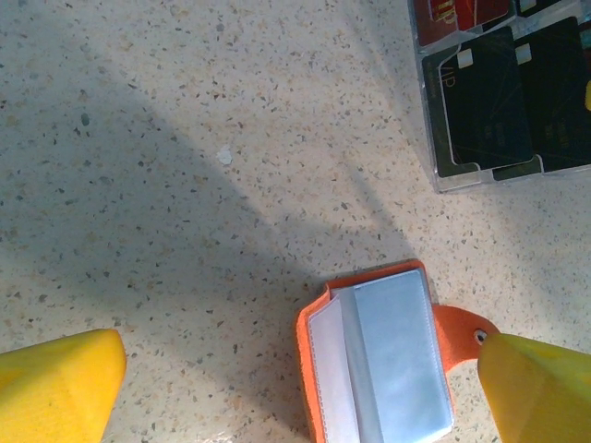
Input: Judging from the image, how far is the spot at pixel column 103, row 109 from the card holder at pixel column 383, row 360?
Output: 18.6cm
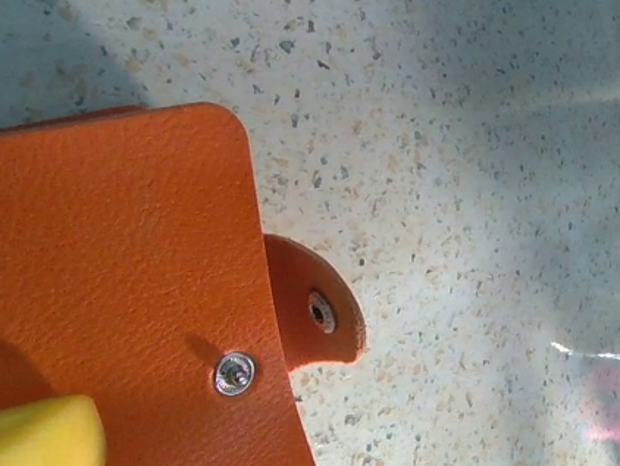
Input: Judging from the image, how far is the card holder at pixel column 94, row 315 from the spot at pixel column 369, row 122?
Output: 9.5cm
